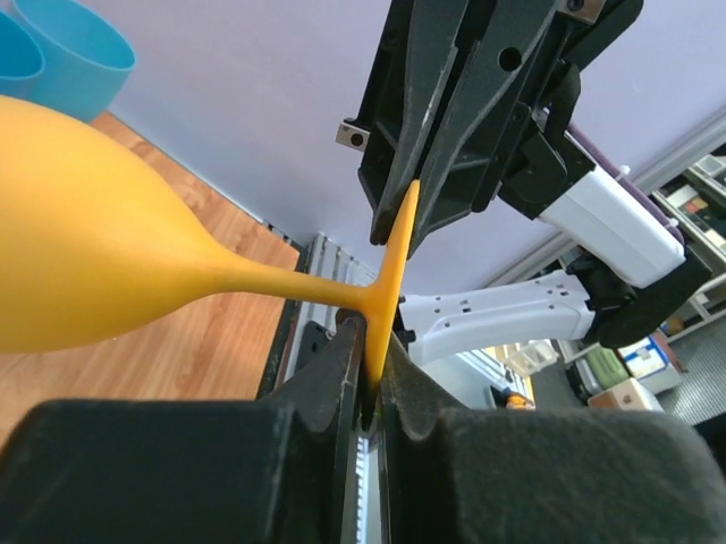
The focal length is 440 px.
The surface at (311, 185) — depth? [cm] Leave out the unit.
70.3
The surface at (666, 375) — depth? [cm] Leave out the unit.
346.9
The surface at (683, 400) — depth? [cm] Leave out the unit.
344.6
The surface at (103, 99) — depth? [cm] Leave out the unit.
36.0
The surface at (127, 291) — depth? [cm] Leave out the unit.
11.9
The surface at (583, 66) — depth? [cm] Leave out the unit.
26.2
